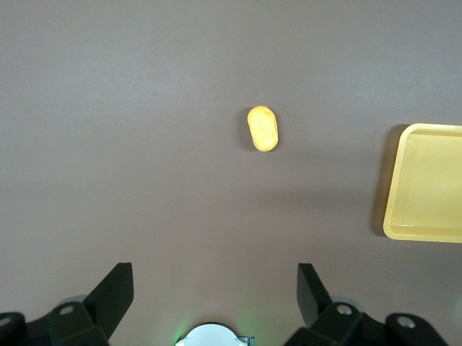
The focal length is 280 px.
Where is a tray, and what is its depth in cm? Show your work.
Pixel: (426, 180)
Edge pixels: (421, 241), (428, 124)
Size in the image = √((428 - 421)² + (241 - 124)²) = 117 px
True size ≈ 26.5 cm
Depth = focal length · true size / size in the image = 280 · 26.5 / 117 = 63.4 cm
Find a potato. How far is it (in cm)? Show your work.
Pixel: (263, 127)
Edge pixels: (258, 106), (269, 151)
Size in the image = √((269 - 258)² + (151 - 106)²) = 46 px
True size ≈ 9.3 cm
Depth = focal length · true size / size in the image = 280 · 9.3 / 46 = 56.6 cm
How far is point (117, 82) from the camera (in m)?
0.592
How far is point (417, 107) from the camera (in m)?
0.589
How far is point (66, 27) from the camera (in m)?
0.570
